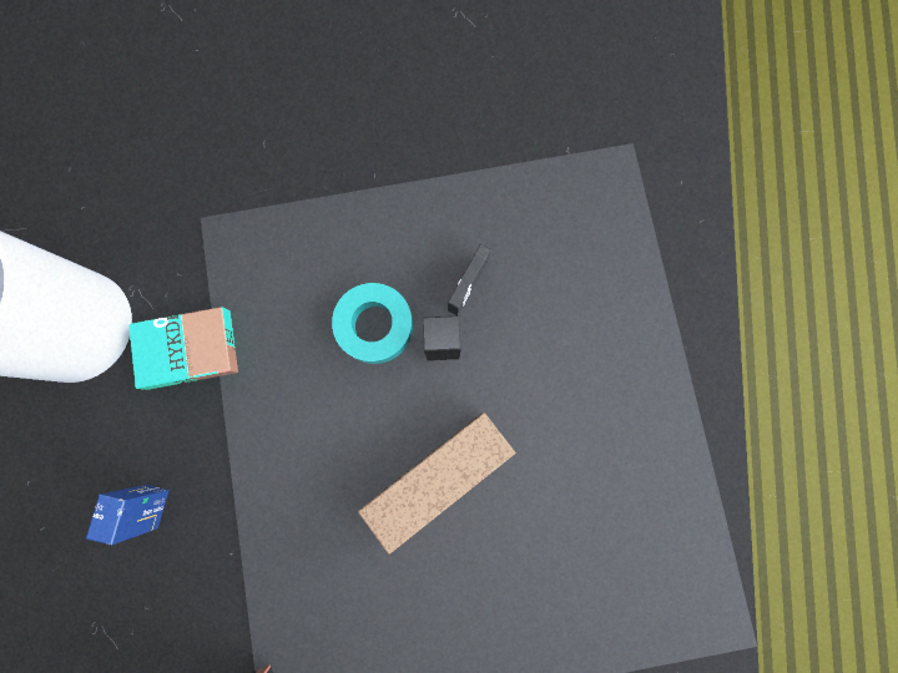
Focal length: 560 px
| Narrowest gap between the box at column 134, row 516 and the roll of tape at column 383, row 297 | 0.173 m |
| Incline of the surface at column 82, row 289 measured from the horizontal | 90 deg |
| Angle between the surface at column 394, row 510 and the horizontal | 0 deg |
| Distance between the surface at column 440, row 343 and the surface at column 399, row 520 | 0.126 m |
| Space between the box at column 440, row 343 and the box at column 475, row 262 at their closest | 0.011 m |
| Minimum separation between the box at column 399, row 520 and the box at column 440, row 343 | 0.046 m |
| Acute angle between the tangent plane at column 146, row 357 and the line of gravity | 90 deg |
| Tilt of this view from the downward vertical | 9 deg |
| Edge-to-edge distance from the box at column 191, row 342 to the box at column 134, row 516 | 0.074 m |
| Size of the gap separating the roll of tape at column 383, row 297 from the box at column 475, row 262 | 0.029 m |
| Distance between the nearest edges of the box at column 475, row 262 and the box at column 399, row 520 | 0.080 m |
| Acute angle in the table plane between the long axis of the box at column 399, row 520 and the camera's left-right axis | 38 deg |
